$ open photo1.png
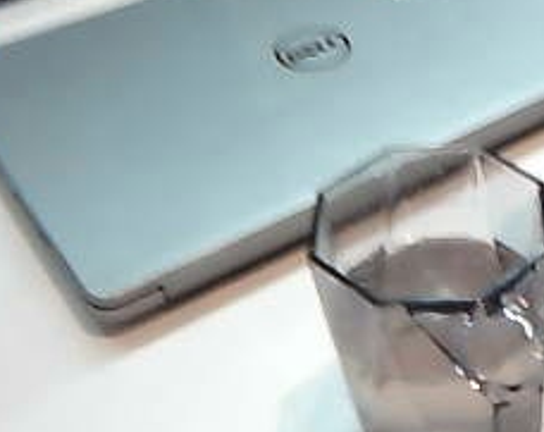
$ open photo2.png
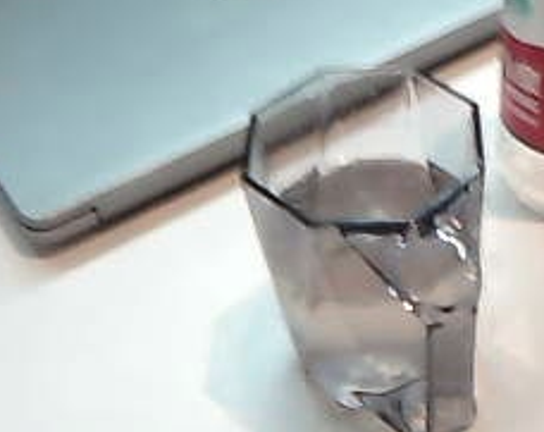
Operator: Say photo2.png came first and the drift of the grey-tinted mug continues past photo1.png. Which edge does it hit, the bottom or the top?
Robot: the bottom
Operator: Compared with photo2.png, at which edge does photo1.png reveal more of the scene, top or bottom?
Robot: top
